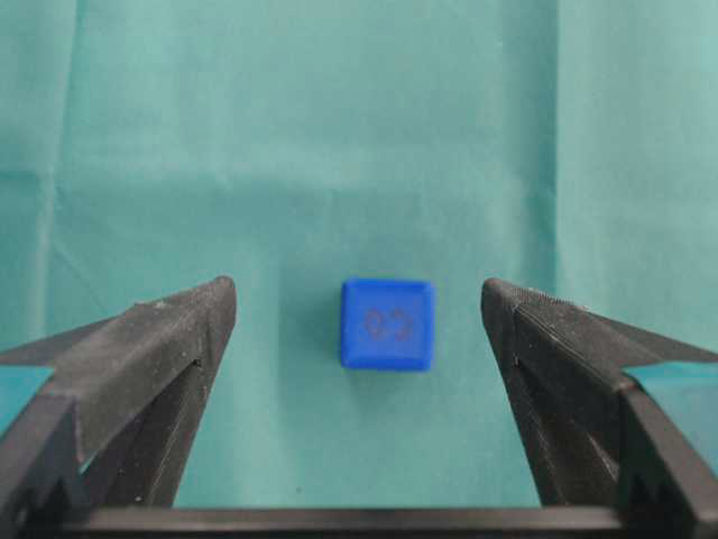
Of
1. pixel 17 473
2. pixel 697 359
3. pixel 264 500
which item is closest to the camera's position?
pixel 17 473

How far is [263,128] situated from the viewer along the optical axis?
36.2 centimetres

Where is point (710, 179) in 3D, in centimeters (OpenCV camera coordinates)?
(18.4, -4.3, 35.9)

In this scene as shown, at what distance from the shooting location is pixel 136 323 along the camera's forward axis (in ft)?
0.400

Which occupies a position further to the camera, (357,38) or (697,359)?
(357,38)

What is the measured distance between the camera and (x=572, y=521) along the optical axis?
0.297 feet

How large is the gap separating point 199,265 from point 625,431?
281mm

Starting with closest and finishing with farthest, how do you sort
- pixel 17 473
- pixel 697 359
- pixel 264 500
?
pixel 17 473, pixel 697 359, pixel 264 500

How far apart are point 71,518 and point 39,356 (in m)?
0.027

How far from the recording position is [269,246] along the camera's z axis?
357 millimetres

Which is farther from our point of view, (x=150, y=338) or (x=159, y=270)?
(x=159, y=270)

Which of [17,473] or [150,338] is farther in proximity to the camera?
[150,338]

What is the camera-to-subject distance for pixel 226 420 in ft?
1.122

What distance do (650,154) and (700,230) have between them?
46 millimetres

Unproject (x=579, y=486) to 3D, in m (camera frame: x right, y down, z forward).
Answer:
(0.041, 0.039, 0.125)

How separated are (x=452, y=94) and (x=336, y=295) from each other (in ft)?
0.389

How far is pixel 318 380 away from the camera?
0.345 meters

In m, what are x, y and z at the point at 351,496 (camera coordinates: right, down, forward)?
(0.003, 0.110, 0.337)

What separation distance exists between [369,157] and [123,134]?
0.406 feet

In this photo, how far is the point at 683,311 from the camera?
0.349m

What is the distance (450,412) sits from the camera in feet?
1.125

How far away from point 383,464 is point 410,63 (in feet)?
0.657

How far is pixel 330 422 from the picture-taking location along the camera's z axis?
34.2cm
